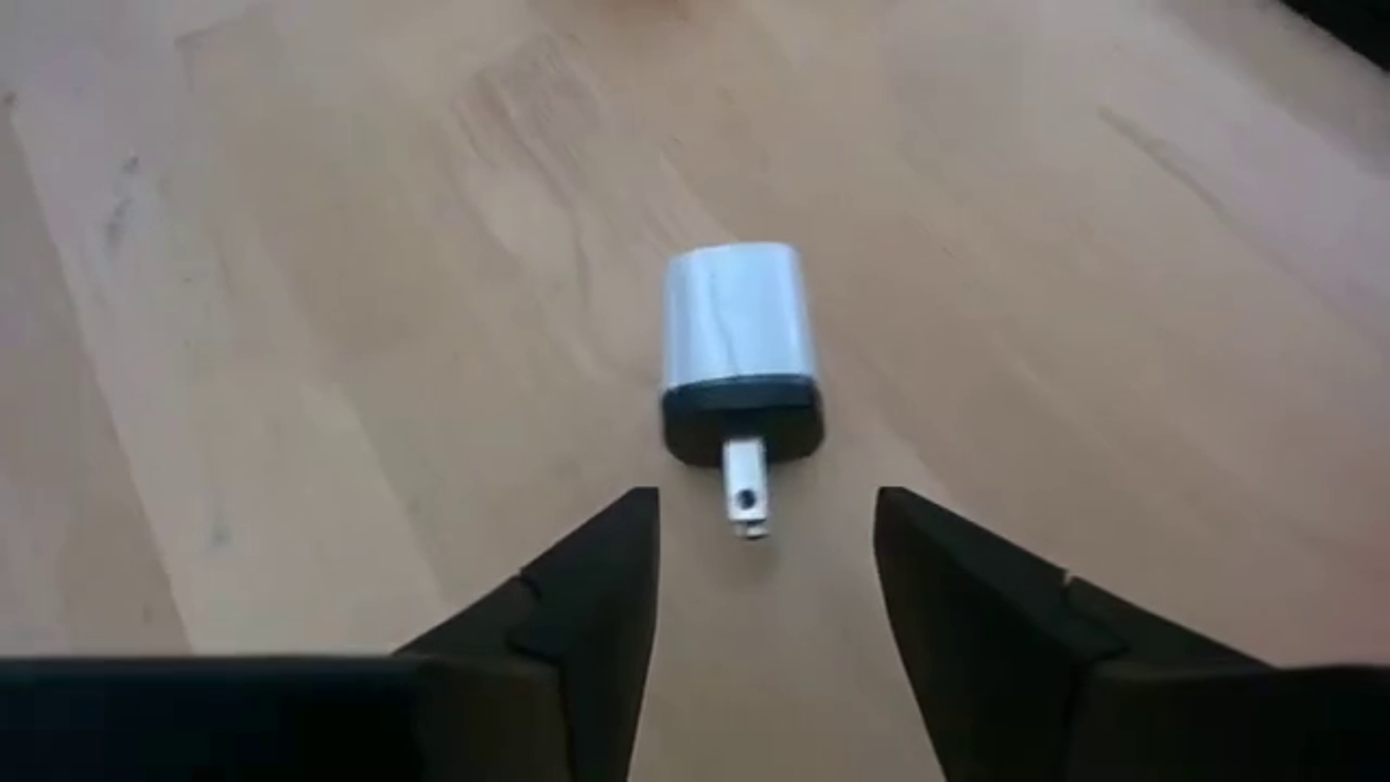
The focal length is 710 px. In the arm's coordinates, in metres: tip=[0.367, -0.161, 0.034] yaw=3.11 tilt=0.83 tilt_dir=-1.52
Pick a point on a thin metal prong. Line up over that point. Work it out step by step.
Thin metal prong: pixel (746, 459)
Going straight down, the gripper lands at: (768, 563)
Error right in the image ≈ -0.003 m
Error up in the image ≈ 0.013 m
Image right, in the arm's axes = (cos(yaw), sin(yaw)) = (cos(3.11), sin(3.11)) = (-1.000, 0.032)
Image up, in the arm's axes = (-sin(yaw), cos(yaw)) = (-0.032, -1.000)
Move = error right × image right + error up × image up = -0.003 × (-1.000, 0.032) + 0.013 × (-0.032, -1.000) = (0.003, -0.013) m
New position = tip + move = (0.367, -0.161) + (0.003, -0.013) = (0.370, -0.174) m
Length of the move = √(0.003² + (-0.013)²) = 0.013 m
Already lined up (within 0.02 m)? 0.013 < 0.02, so yes
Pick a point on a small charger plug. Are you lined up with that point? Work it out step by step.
Small charger plug: pixel (741, 400)
Going straight down, the gripper lands at: (768, 563)
Error right in the image ≈ -0.004 m
Error up in the image ≈ 0.020 m
Image right, in the arm's axes = (cos(yaw), sin(yaw)) = (cos(3.11), sin(3.11)) = (-1.000, 0.032)
Image up, in the arm's axes = (-sin(yaw), cos(yaw)) = (-0.032, -1.000)
Move = error right × image right + error up × image up = -0.004 × (-1.000, 0.032) + 0.020 × (-0.032, -1.000) = (0.003, -0.020) m
New position = tip + move = (0.367, -0.161) + (0.003, -0.020) = (0.370, -0.181) m
Length of the move = √(0.003² + (-0.020)²) = 0.02022 m
Lined up (within 0.02 m)? 0.02022 ≥ 0.02, so no
